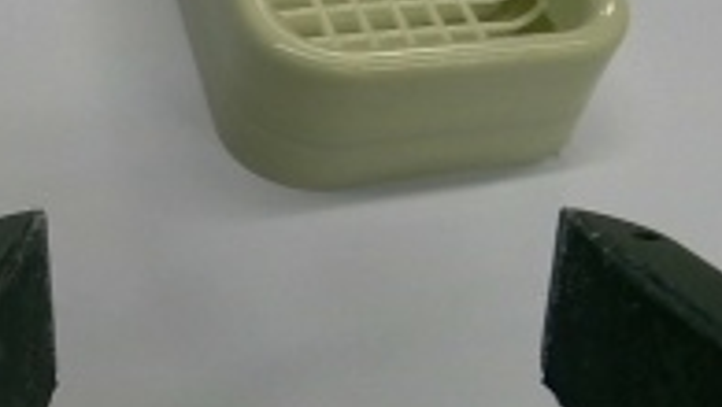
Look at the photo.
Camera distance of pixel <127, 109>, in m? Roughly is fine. Approximately 0.17 m
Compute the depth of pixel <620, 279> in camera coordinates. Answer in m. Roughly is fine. Approximately 0.09 m
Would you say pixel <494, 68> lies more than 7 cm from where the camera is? Yes
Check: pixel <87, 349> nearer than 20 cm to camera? Yes
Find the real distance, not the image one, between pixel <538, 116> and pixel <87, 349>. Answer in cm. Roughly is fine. Approximately 11 cm
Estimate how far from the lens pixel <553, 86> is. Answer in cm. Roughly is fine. Approximately 17 cm
